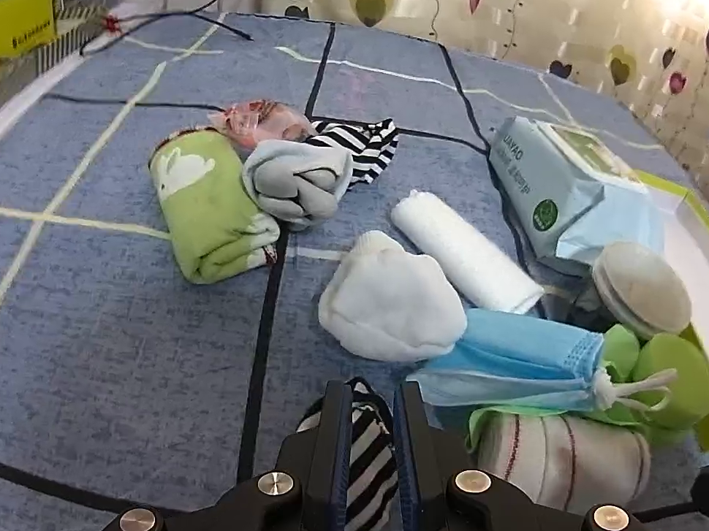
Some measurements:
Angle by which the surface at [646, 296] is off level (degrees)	2
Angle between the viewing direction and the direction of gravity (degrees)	44
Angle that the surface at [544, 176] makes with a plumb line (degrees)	16
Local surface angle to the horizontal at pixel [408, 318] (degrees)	43
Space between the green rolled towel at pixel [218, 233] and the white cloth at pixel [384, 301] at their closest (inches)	1.6
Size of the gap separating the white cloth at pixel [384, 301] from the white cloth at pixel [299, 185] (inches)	0.8
